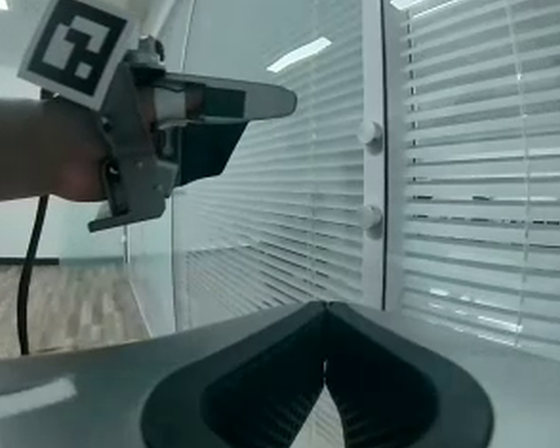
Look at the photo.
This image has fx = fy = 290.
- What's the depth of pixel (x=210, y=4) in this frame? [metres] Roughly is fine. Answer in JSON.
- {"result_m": 0.87}
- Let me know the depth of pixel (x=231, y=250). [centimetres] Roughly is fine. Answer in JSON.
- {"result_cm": 66}
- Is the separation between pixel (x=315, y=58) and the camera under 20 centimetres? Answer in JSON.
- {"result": false}
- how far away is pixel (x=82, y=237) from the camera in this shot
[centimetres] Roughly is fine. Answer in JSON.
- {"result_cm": 250}
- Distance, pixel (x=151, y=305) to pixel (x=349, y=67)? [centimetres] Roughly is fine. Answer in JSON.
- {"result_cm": 153}
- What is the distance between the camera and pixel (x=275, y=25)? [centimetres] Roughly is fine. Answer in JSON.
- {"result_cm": 51}
